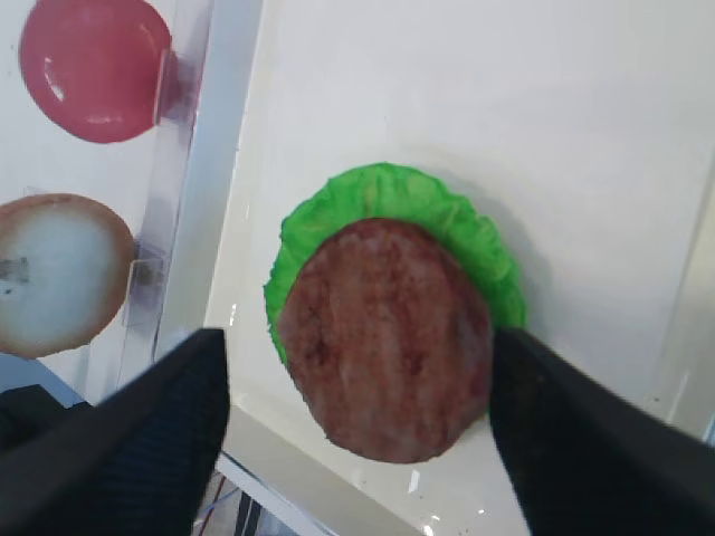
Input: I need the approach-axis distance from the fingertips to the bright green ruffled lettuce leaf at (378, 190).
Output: 4.6 in
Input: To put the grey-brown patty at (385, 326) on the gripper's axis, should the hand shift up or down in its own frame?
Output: down
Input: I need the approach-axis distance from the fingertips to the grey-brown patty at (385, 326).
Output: 2.7 in
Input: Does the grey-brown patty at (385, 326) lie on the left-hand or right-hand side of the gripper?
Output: right
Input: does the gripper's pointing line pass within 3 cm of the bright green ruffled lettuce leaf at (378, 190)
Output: yes
